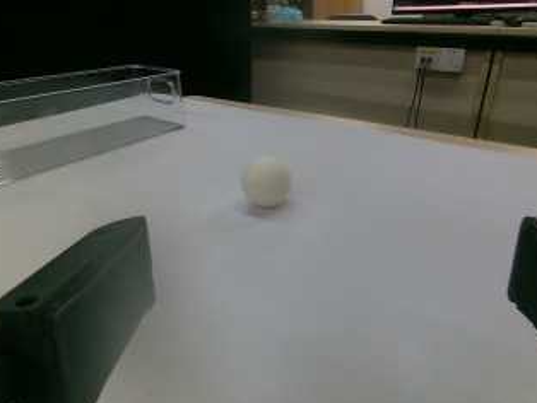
The egg — how wide is it in reality, in m? Digits only.
Answer:
0.038
Give me the range from the camera to the egg. Give it in m. Digits only.
Answer:
0.281
